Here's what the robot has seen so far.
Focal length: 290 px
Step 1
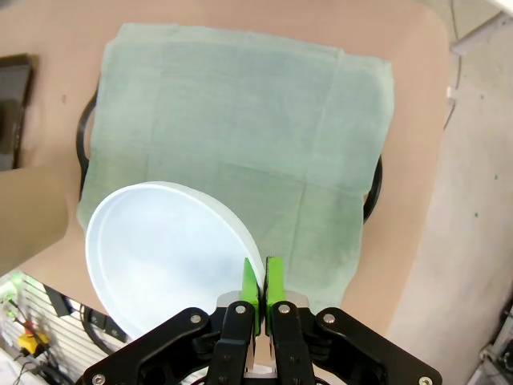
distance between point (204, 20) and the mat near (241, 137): 184 mm
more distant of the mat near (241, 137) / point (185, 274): the mat near (241, 137)
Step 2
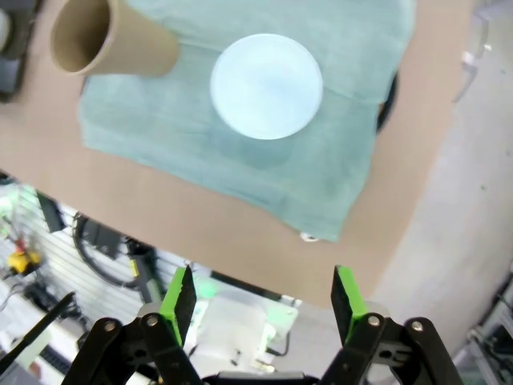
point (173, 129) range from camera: 361 mm
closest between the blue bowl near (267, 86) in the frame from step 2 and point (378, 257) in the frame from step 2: the blue bowl near (267, 86) in the frame from step 2
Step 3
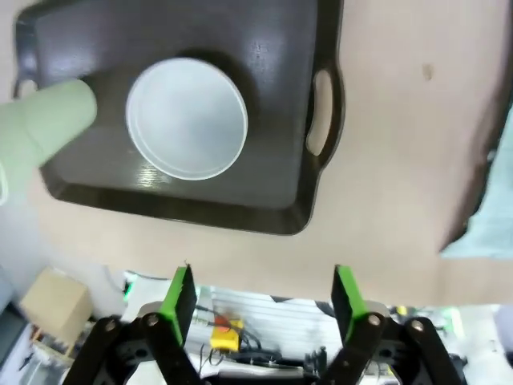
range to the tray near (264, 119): 287 mm
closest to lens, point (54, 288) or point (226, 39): point (226, 39)
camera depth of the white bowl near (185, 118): 282 mm
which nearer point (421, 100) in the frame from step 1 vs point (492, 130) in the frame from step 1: point (421, 100) in the frame from step 1
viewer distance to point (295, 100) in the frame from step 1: 350 mm
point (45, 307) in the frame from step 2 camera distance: 724 mm
